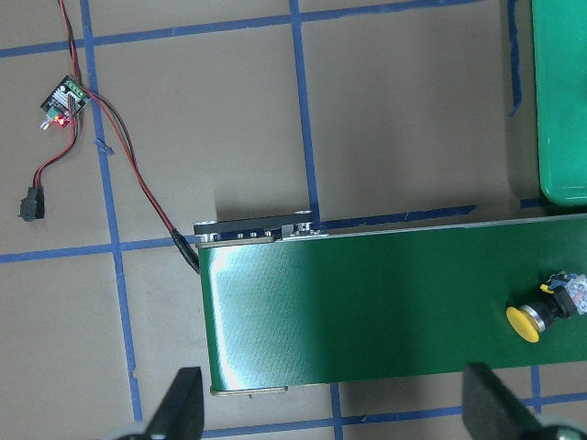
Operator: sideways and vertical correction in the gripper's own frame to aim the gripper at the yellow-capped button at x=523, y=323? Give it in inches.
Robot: right: 8 inches, down: 3 inches
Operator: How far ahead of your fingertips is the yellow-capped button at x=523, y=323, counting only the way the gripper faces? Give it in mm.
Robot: 251 millimeters
